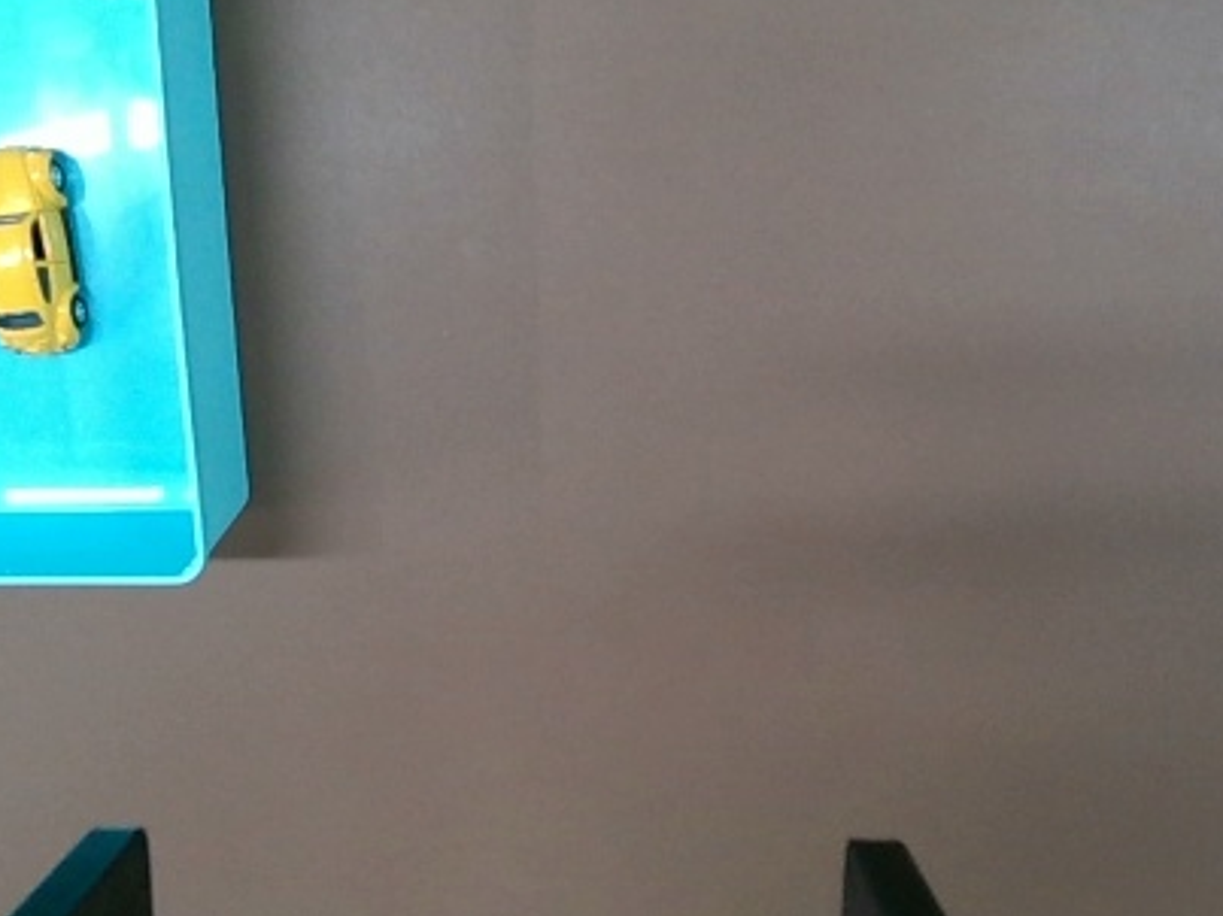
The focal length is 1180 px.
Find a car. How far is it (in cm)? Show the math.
Position in the image: (19, 250)
Endpoints: (6, 151), (34, 352)
Size in pixels = sqrt((34 - 6)**2 + (352 - 151)**2) = 203 px
True size ~ 10.1 cm
Depth = focal length * true size / size in pixels = 1180 * 10.1 / 203 = 58.7 cm
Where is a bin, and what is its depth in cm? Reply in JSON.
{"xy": [183, 207], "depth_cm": 53.7}
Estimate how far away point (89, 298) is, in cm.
62.4
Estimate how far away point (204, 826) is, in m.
0.682
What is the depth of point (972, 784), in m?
0.662
